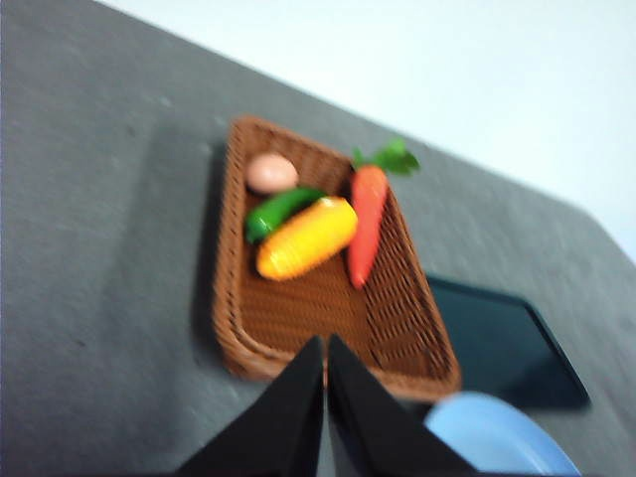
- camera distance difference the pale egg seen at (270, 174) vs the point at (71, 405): 191 millimeters.
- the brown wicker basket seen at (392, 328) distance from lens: 410 millimeters.
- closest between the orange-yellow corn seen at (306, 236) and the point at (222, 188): The orange-yellow corn seen at (306, 236).
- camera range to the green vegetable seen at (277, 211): 426 millimeters.
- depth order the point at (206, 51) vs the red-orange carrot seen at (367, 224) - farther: The point at (206, 51).
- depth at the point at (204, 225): 426 millimeters.
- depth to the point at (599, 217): 1120 millimeters.
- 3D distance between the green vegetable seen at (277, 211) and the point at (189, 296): 116 millimeters.
